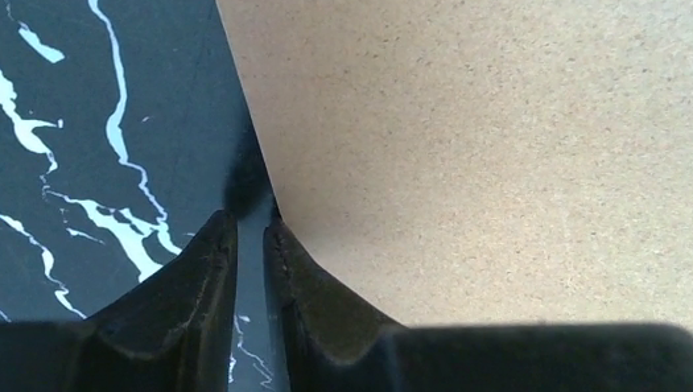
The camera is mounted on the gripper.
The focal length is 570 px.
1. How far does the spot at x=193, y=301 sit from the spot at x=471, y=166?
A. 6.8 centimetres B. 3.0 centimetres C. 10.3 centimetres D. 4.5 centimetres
A. 6.8 centimetres
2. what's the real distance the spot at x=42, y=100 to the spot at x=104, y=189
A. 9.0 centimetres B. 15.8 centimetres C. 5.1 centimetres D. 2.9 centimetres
D. 2.9 centimetres
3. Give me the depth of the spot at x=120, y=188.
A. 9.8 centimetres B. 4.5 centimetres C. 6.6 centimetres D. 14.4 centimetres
D. 14.4 centimetres
